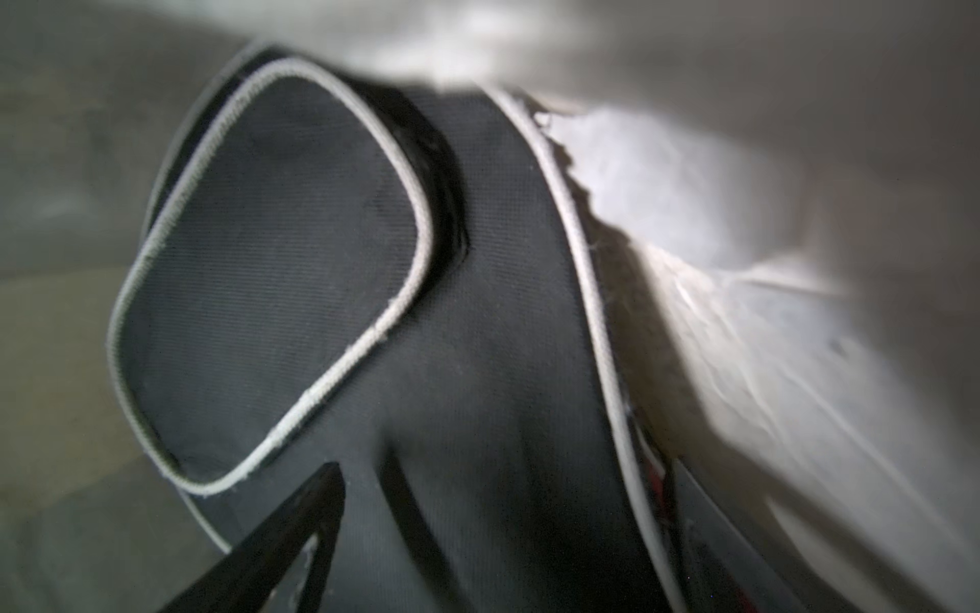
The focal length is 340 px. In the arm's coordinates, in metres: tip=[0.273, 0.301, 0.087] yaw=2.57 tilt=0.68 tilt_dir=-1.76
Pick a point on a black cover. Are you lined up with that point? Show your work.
Black cover: at (372, 319)
Going straight down, the gripper lands at: (494, 484)
Error right in the image: about -0.033 m
Error up in the image: about 0.044 m
Image right, in the arm's axes = (cos(yaw), sin(yaw)) = (cos(2.57), sin(2.57)) = (-0.841, 0.541)
Image up, in the arm's axes = (-sin(yaw), cos(yaw)) = (-0.541, -0.841)
Move = error right * image right + error up * image up = -0.033 * (-0.841, 0.541) + 0.044 * (-0.541, -0.841) = (0.004, -0.055) m
New position = tip + move = (0.273, 0.301) + (0.004, -0.055) = (0.277, 0.246) m
Distance to move = sqrt(0.004^2 + (-0.055)^2) = 0.055 m
Lined up (within 0.02 m)? 0.055 >= 0.02, so no
